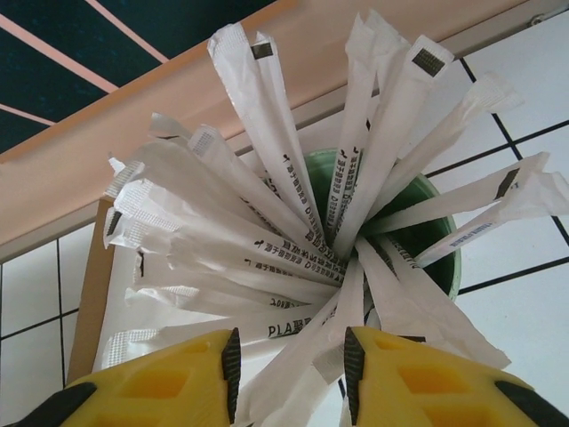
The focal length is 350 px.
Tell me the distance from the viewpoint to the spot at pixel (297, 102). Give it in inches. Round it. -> Close to 15 inches.
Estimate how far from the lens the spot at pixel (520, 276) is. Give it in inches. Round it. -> 10 inches.
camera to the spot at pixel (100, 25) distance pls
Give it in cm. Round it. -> Looks like 25 centimeters.
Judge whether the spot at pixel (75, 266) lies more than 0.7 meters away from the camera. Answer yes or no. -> No
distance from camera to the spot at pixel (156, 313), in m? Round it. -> Looks like 0.33 meters.
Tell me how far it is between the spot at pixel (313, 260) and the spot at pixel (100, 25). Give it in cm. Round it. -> Estimated: 23 centimeters.
